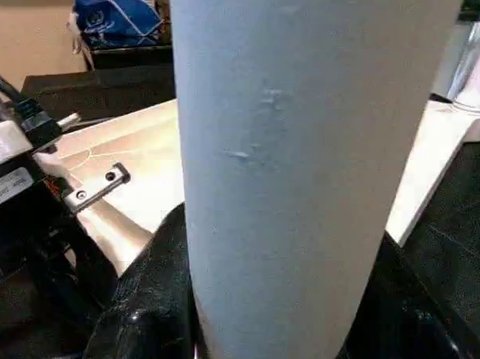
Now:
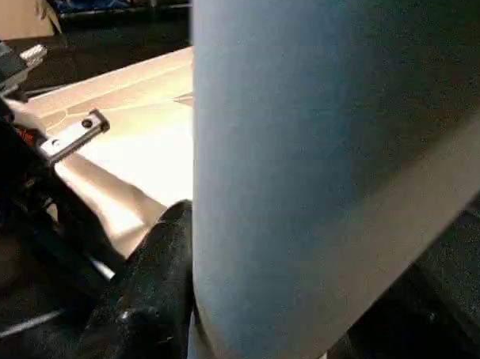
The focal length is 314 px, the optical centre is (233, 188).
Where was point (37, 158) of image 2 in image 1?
[62, 209]
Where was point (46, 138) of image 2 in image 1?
[71, 189]
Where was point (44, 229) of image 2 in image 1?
[60, 278]
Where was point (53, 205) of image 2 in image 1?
[71, 250]
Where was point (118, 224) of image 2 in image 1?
hidden
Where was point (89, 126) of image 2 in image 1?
[112, 178]
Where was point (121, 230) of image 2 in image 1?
hidden
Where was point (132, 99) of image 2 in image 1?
[153, 140]
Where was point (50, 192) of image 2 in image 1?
[68, 242]
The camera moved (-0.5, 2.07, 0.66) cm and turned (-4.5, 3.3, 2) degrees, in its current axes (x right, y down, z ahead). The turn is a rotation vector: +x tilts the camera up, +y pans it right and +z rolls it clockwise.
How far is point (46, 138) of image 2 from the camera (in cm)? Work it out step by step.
Same point in image 1: (71, 189)
Lens distortion: small
Corrected for the turn = (71, 189) rotated by (4.5, -3.3, -2) degrees = (47, 170)
Parallax in y = 170 − 138 = 32 px
Pixels from centre = 170 − 188 = -18 px
Depth = (focal length × move down − pixels from centre × move ahead) ÷ parallax = (314 × 2.07 − (-18) × 0.66) ÷ 32 = (649.98 − (-11.88)) ÷ 32 = 661.86 ÷ 32 = 20.7 cm
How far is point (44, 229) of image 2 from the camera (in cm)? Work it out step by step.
Same point in image 1: (60, 278)
Lens distortion: small
Corrected for the turn = (60, 278) rotated by (4.5, -3.3, -2) degrees = (42, 261)
Parallax in y = 261 − 229 = 32 px
Pixels from centre = 261 − 188 = 73 px
Depth = (focal length × move down − pixels from centre × move ahead) ÷ parallax = (314 × 2.07 − 73 × 0.66) ÷ 32 = (649.98 − 48.18) ÷ 32 = 601.8 ÷ 32 = 18.8 cm
